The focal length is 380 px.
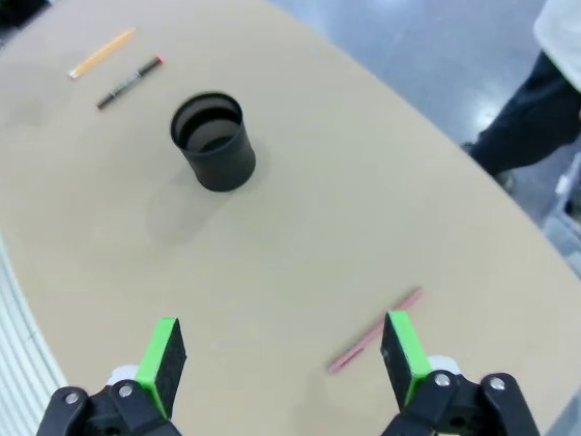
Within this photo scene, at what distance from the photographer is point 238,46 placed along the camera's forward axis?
21.70 inches

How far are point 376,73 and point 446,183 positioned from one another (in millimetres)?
1383

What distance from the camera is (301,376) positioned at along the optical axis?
389mm

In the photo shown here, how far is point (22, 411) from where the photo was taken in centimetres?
50.1

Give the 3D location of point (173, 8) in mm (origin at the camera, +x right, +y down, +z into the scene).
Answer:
(-215, -389, 600)

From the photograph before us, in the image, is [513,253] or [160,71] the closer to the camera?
[513,253]

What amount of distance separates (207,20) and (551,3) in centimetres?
74.2

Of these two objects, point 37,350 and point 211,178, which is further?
point 37,350

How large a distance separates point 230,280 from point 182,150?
158 millimetres

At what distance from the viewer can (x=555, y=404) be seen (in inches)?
13.53

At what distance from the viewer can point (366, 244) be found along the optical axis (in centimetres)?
43.4

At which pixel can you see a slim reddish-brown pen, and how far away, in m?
(372, 330), 0.399 m

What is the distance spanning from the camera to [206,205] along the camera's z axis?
1.518 feet

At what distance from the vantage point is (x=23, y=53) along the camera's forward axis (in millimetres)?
611

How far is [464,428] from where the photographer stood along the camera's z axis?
0.09 metres

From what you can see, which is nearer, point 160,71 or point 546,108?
point 160,71

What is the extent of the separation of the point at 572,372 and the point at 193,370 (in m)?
0.48

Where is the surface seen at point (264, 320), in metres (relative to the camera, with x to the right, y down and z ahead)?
(-0.029, 0.115, 0.412)
